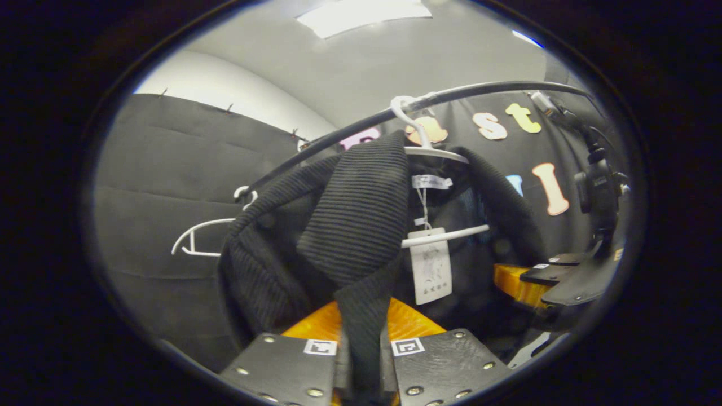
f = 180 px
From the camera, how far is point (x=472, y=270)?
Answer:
16.2 centimeters
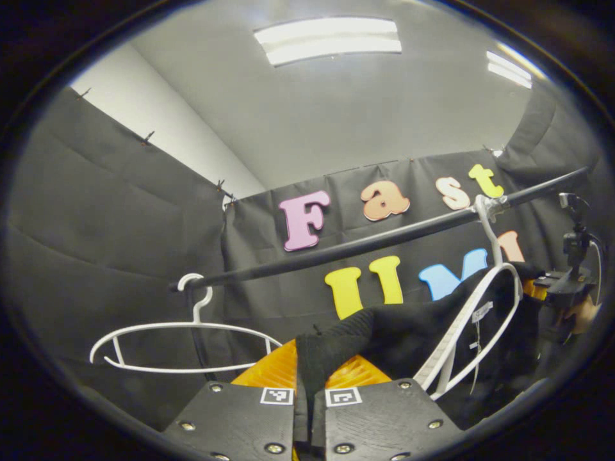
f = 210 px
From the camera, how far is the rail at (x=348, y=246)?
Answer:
23.0 centimeters
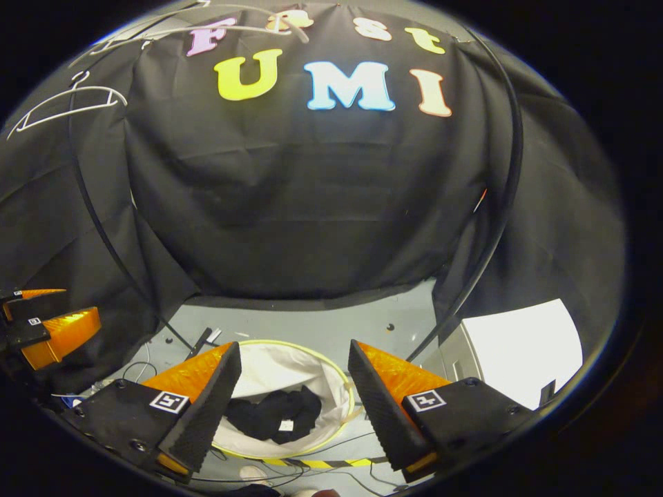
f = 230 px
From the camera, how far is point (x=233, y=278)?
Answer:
100.5 centimeters
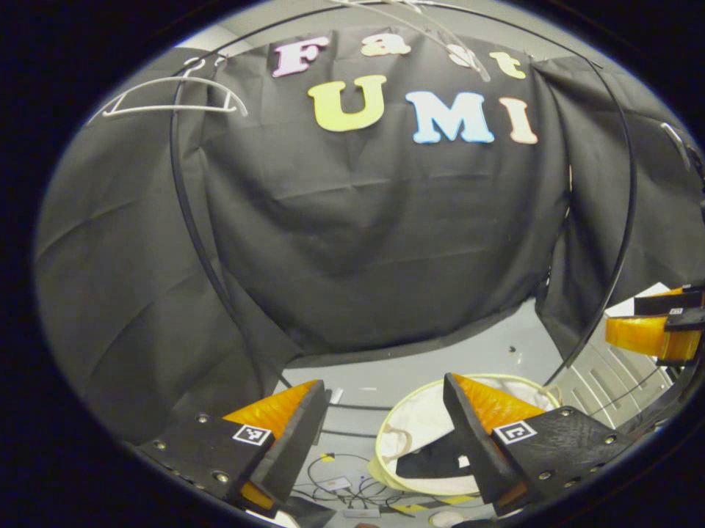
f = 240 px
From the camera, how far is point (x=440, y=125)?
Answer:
71.4 centimeters
